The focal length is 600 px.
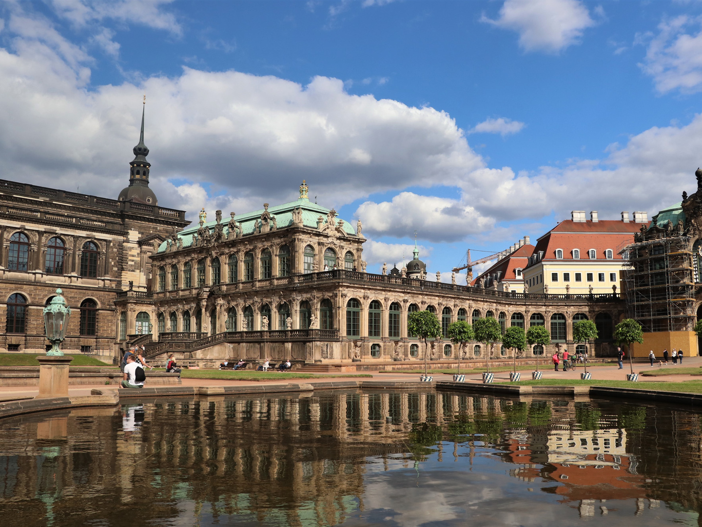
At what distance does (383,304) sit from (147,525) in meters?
52.4

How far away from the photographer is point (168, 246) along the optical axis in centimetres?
8010

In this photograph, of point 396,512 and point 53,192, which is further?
point 53,192

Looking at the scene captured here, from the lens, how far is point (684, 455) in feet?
41.3

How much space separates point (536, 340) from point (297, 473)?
2035 inches

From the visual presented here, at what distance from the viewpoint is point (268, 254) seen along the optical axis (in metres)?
65.8

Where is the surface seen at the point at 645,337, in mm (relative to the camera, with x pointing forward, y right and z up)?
(70579, 35082, -8857)

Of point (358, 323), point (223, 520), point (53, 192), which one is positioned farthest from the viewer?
point (53, 192)

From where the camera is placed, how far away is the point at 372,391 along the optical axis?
31.5 m

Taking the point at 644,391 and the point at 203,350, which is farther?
the point at 203,350

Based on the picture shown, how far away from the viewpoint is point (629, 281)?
75.0 meters

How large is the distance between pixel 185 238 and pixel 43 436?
65.7 metres

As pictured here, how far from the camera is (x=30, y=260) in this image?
224ft

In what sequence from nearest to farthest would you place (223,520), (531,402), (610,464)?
1. (223,520)
2. (610,464)
3. (531,402)

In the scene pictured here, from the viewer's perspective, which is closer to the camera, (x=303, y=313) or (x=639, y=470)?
(x=639, y=470)

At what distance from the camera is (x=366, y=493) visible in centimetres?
963

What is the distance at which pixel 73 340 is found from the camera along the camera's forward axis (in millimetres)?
70453

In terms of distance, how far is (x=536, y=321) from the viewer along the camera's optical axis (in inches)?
3095

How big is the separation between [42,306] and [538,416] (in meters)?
63.8

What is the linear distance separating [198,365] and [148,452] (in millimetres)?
46550

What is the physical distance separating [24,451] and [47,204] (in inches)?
2594

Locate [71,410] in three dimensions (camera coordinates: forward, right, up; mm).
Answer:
(21024, -9707, -5091)

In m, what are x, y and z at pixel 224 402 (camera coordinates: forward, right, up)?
(24.41, -5.11, -5.63)
